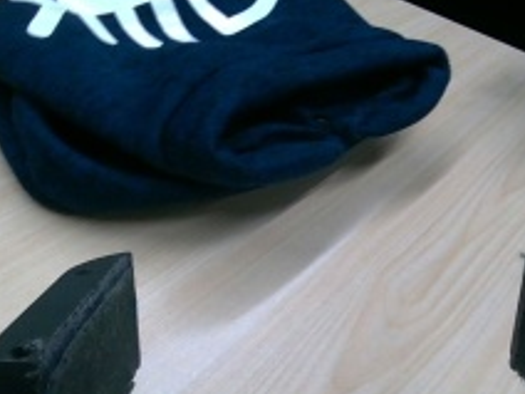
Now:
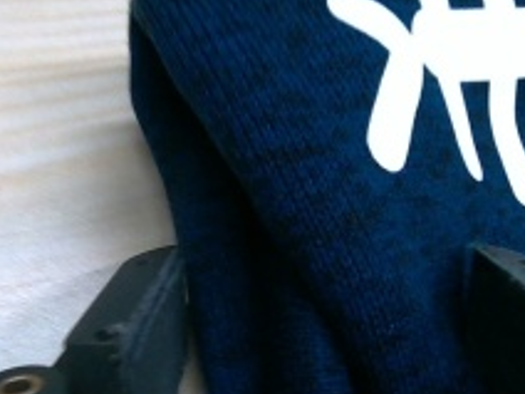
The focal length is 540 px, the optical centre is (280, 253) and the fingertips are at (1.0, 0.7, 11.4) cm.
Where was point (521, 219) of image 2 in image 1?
[145, 52]
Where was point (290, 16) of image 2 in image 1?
[1, 10]
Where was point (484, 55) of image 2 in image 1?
[105, 2]
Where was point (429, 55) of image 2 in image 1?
[71, 7]
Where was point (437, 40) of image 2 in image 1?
[74, 2]
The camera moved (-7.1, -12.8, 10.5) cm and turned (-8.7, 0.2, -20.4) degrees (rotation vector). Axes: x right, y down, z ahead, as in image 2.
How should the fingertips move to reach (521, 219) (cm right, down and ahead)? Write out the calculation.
In image 1: (145, 52)
Lens distortion: small
With the camera's turn undone = (145, 52) rotated by (8.7, -0.2, 20.4) degrees = (232, -85)
Shift in y = -85 - 219 = -304 px
Pixels from centre = -85 - 253 = -338 px
Depth = (focal length · move down - pixels from centre · move ahead) / shift = (540 · (-12.8) - (-338) · 10.5) / (-304) = (-6912 - (-3549)) / (-304) = -3363 / (-304) = 11.1 cm
Right of the camera = (x - centre x) · depth / focal length = (521 - 280) · 11.1 / 540 = 5.0 cm
Down from the camera = (y - centre y) · depth / focal length = (219 - 253) · 11.1 / 540 = -0.7 cm
From the fingertips = (right, down, depth) - fingertips = (5.0, -0.7, 11.1) - (1.0, 0.7, 11.4) = (4.0, -1.4, -0.3) cm
Between the fingers? maybe
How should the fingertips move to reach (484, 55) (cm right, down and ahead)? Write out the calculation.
In image 1: (105, 2)
Lens distortion: small
With the camera's turn undone = (105, 2) rotated by (8.7, -0.2, 20.4) degrees = (209, -157)
Shift in x = 209 - 484 = -275 px
Pixels from centre = 209 - 280 = -71 px
Depth = (focal length · move right - pixels from centre · move ahead) / shift = (540 · (-7.1) - (-71) · 10.5) / (-275) = (-3834 - (-745.5)) / (-275) = -3088.5 / (-275) = 11.2 cm
Right of the camera = (x - centre x) · depth / focal length = (484 - 280) · 11.2 / 540 = 4.2 cm
Down from the camera = (y - centre y) · depth / focal length = (55 - 253) · 11.2 / 540 = -4.1 cm
From the fingertips = (right, down, depth) - fingertips = (4.2, -4.1, 11.2) - (1.0, 0.7, 11.4) = (3.2, -4.8, -0.2) cm
Between the fingers? no
